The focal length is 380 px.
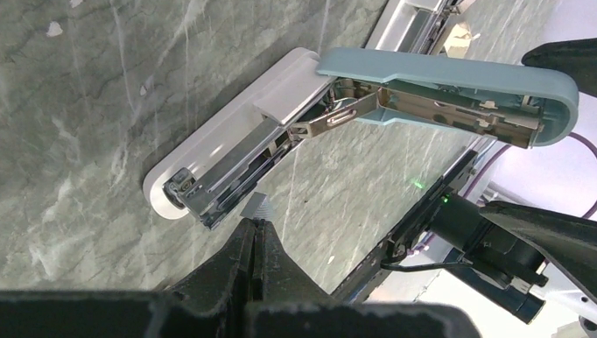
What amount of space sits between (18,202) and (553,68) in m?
0.20

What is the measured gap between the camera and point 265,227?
131mm

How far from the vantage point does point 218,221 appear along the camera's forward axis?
147 mm

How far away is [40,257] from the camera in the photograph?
138 mm

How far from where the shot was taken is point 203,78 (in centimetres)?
15.5

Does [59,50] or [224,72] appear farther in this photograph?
[224,72]

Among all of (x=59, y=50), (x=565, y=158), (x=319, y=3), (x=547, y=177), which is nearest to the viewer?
(x=59, y=50)

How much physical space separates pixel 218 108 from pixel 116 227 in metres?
0.07

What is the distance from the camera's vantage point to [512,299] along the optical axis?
2.718ft

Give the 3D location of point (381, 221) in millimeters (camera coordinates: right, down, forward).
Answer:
(90, 57, 419)

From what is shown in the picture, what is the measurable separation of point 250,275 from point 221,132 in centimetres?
8.8

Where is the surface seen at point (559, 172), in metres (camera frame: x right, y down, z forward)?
(0.470, 0.008, 0.709)

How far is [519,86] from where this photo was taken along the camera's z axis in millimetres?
143

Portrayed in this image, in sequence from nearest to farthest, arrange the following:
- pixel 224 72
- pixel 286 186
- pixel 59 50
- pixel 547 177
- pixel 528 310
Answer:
pixel 59 50
pixel 224 72
pixel 286 186
pixel 547 177
pixel 528 310

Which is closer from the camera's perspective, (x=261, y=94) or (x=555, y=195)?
(x=261, y=94)

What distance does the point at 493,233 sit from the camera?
18.19 inches

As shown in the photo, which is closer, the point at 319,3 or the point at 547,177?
the point at 319,3

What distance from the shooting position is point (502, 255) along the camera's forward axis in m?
0.45

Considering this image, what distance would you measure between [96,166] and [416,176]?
36.0cm

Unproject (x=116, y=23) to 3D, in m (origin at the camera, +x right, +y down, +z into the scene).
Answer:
(-0.059, -0.047, 0.120)

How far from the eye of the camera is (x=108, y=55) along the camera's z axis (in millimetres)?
122

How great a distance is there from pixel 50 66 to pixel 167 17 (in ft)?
0.14

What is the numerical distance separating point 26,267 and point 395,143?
284 millimetres
